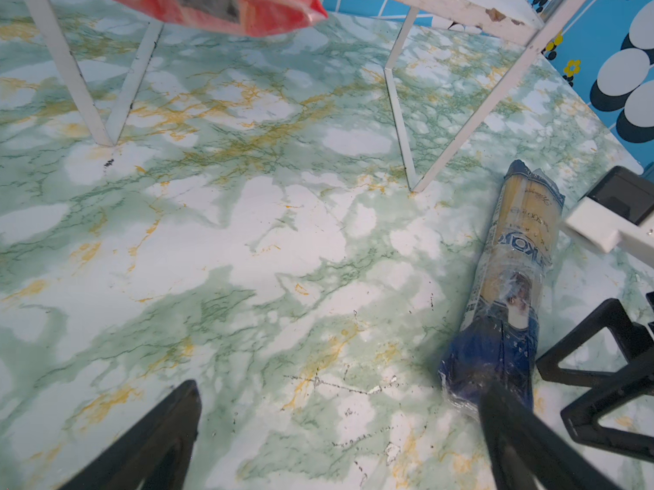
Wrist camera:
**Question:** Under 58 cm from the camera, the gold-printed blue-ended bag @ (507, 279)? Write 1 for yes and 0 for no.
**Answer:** 1

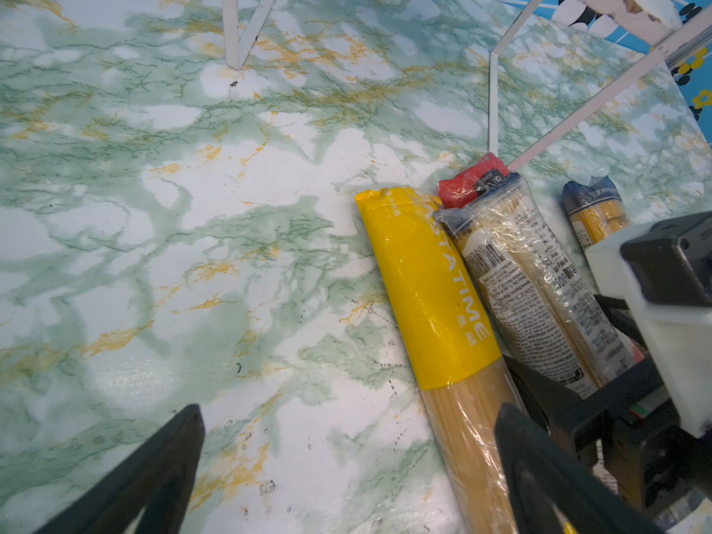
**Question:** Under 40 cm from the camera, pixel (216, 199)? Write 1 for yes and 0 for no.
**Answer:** 1

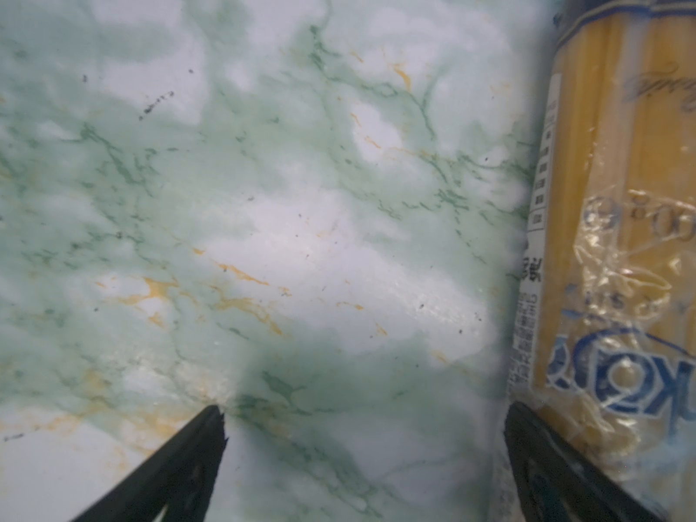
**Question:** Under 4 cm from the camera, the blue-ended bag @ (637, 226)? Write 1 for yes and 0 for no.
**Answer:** 0

